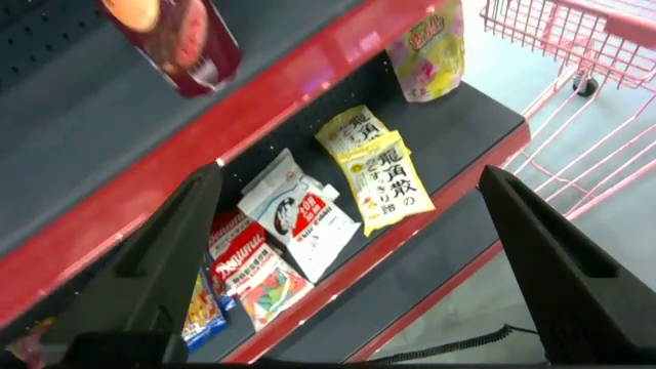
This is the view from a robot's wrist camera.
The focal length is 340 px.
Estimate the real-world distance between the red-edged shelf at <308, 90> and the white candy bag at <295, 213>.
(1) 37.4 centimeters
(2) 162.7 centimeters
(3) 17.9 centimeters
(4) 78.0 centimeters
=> (1) 37.4 centimeters
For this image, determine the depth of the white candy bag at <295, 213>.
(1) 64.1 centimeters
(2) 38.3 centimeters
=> (1) 64.1 centimeters
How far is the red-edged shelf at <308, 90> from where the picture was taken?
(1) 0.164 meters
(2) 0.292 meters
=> (2) 0.292 meters
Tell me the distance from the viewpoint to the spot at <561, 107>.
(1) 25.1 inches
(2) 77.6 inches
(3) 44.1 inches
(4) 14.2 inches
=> (3) 44.1 inches
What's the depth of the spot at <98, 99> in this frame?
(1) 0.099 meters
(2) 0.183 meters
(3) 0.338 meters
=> (3) 0.338 meters
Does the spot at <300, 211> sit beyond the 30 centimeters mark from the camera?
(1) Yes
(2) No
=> (1) Yes
